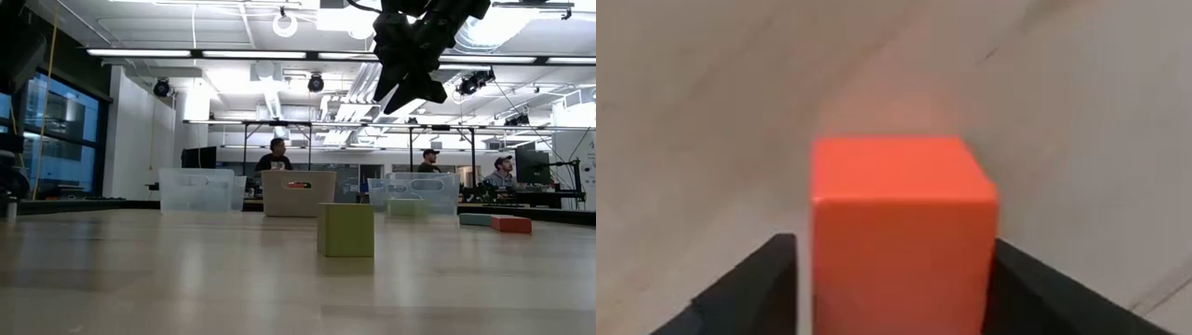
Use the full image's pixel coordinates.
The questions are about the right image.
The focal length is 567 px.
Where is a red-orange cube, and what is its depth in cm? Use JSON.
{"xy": [901, 236], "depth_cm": 9.0}
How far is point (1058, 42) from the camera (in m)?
0.111
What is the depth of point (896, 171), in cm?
9.7
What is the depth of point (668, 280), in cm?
12.8
